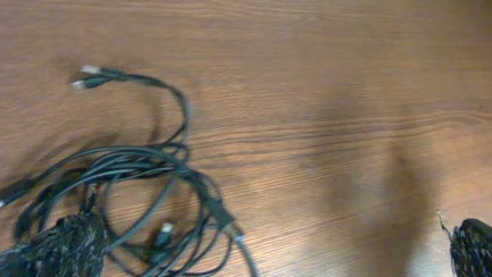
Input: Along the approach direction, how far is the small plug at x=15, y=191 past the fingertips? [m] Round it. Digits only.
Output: 0.13
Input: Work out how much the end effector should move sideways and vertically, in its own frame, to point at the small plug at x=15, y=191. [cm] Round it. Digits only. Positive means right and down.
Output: -19, 9
